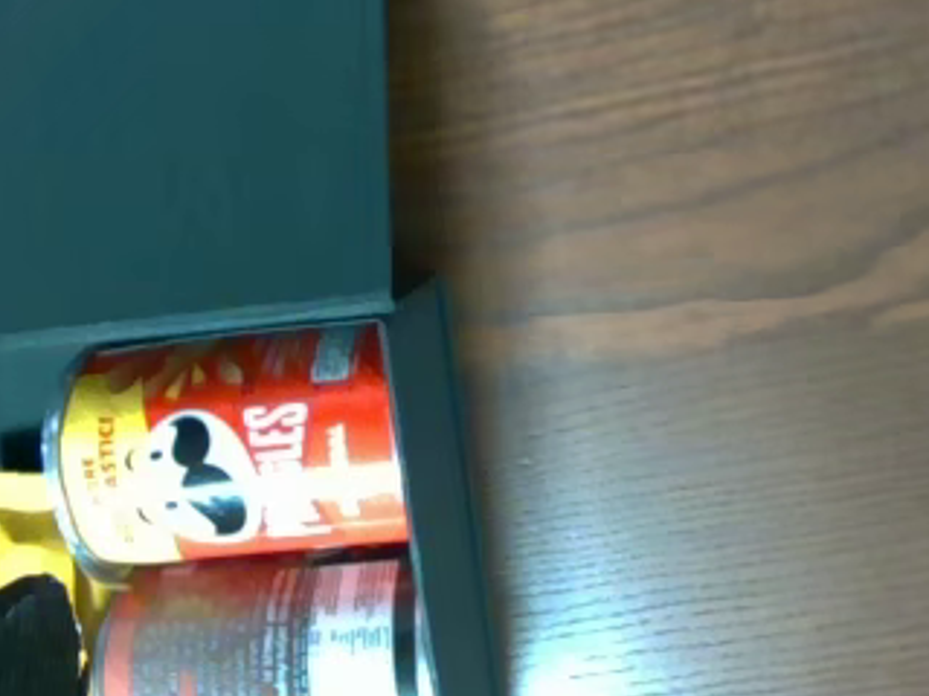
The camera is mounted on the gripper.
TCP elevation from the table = 221mm
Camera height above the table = 309mm
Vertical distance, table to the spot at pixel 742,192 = 0mm
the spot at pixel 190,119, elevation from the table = 55mm
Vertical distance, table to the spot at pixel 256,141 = 59mm
